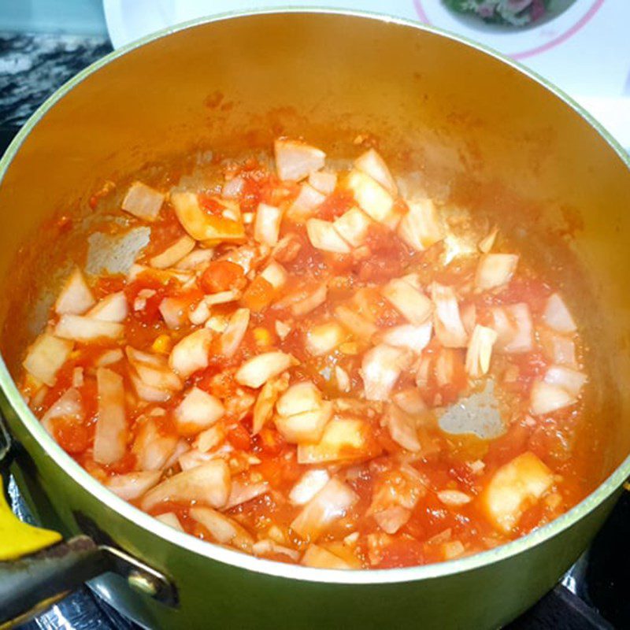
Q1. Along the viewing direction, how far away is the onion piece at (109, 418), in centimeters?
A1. I'd estimate 43.3 cm.

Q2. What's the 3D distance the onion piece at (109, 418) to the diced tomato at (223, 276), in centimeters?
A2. Looks like 7.6 cm.

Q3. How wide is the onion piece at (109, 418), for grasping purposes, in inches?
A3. Best guess: 0.4 in.

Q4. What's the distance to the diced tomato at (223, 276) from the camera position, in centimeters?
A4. That's 47.9 cm.

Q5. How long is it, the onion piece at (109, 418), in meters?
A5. I'd put the onion piece at (109, 418) at 0.032 m.

